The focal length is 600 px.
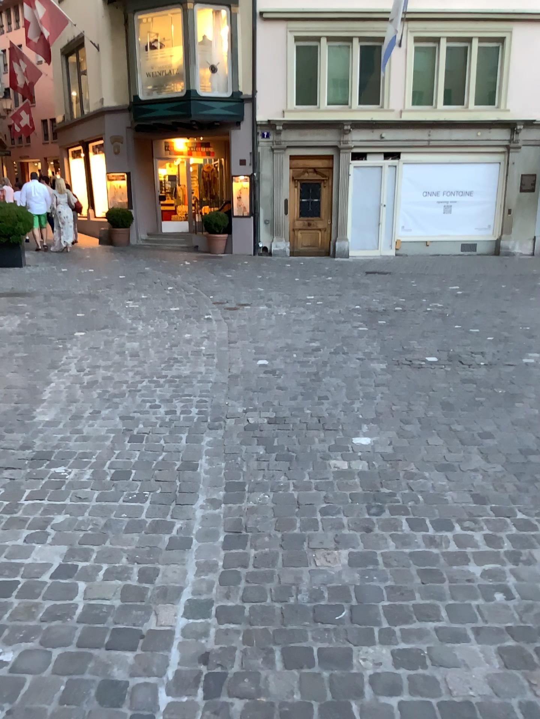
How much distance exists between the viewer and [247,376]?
4.41m

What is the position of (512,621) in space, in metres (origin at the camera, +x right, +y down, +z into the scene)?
(0.74, 0.82, 1.82)

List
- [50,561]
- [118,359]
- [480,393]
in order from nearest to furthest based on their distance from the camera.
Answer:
[50,561] < [480,393] < [118,359]

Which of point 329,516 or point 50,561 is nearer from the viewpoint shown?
point 50,561

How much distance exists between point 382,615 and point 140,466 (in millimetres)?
1486

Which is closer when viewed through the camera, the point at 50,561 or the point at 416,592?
the point at 416,592

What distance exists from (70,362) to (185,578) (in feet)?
9.69

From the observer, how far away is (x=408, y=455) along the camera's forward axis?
9.98 ft

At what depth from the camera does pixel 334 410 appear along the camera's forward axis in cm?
371

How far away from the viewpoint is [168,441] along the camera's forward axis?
326cm

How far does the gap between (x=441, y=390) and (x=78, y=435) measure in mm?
2359

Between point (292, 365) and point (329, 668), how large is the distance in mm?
3121

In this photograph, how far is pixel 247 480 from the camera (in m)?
2.82

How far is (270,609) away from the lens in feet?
6.28

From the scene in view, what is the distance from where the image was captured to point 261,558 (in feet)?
7.19

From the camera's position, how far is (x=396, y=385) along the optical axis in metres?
4.19

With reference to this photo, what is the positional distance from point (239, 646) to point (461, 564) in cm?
85

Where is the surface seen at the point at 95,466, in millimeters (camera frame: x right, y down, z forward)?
(-849, 563, 2928)

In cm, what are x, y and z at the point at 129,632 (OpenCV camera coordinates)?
(-42, 85, 182)

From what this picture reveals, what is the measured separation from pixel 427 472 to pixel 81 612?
5.47 feet

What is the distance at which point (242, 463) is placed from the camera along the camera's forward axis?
3000 mm

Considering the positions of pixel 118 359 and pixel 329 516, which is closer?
pixel 329 516

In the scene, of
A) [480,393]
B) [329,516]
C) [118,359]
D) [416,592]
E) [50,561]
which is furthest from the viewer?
[118,359]
